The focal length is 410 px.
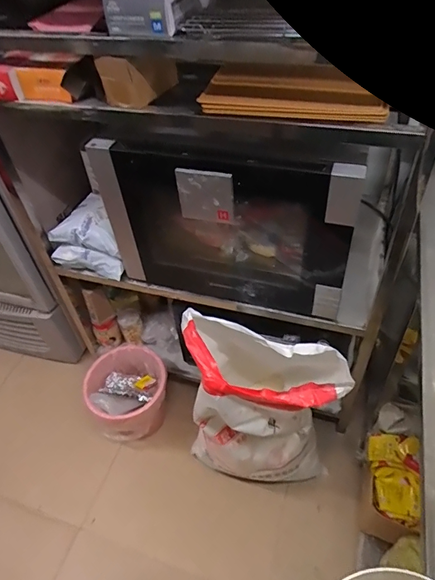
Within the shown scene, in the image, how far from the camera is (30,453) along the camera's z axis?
2209mm

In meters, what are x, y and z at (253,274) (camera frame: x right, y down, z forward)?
(0.100, -0.043, 1.136)

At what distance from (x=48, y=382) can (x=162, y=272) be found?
116.6 cm

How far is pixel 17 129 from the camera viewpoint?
1104 millimetres

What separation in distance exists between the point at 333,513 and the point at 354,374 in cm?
44.2

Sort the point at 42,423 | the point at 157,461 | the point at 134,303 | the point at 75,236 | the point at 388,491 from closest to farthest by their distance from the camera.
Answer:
the point at 388,491 < the point at 75,236 < the point at 157,461 < the point at 134,303 < the point at 42,423

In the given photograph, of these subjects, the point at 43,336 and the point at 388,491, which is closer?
the point at 388,491

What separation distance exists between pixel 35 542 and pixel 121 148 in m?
1.158

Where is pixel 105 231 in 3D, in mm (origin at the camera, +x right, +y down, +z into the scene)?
(-315, -167, 1161)

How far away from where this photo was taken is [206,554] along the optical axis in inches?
49.44

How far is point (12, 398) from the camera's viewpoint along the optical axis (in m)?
2.063

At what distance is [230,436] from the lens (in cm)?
112.4

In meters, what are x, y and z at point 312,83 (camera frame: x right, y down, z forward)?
(0.189, -0.410, 0.798)

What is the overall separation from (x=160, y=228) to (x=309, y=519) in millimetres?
960

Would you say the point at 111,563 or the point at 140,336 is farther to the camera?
the point at 140,336

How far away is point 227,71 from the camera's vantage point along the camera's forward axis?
0.798 metres

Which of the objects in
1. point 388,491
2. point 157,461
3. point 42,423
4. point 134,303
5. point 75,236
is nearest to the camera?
point 388,491

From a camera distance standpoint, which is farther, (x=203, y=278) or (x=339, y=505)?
(x=339, y=505)

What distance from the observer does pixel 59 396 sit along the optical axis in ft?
6.715

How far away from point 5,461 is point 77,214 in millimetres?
1617

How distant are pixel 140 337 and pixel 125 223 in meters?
0.630

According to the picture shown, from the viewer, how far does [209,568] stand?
1226 mm

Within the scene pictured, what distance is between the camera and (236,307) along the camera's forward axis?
1181mm
